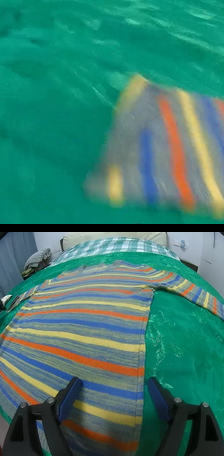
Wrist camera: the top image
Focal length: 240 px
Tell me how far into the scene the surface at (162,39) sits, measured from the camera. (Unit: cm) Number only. 32.3
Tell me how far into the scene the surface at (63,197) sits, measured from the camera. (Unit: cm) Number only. 15.3
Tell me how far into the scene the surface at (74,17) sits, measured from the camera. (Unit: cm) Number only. 32.2
